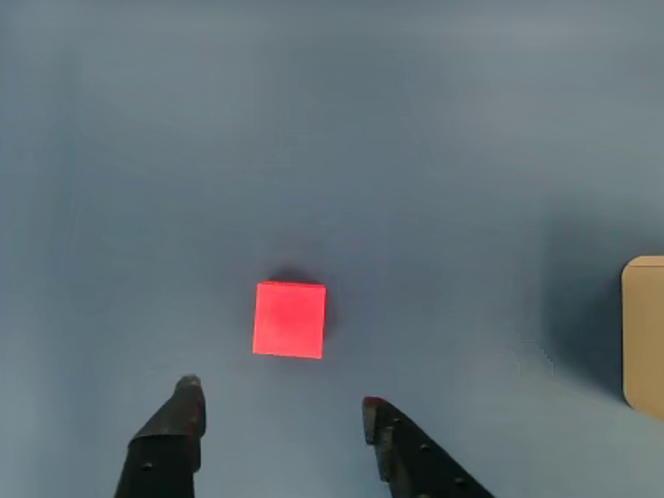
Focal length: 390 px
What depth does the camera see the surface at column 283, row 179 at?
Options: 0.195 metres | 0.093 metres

0.195 metres

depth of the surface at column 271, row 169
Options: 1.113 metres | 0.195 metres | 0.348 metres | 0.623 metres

0.195 metres

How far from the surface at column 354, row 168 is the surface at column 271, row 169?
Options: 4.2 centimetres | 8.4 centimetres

4.2 centimetres

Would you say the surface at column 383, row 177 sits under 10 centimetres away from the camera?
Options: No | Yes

No

